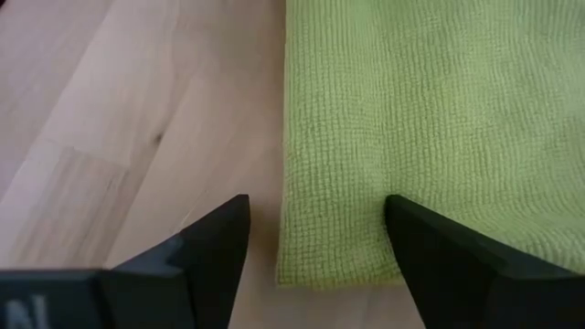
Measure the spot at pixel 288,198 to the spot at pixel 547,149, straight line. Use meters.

0.099 m

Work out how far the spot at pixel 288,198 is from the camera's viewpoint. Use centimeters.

10.2 cm

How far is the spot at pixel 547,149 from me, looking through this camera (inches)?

4.3 in

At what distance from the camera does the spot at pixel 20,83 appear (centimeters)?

11.4 cm

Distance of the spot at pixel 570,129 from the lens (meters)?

0.111 m

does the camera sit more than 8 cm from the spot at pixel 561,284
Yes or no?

no

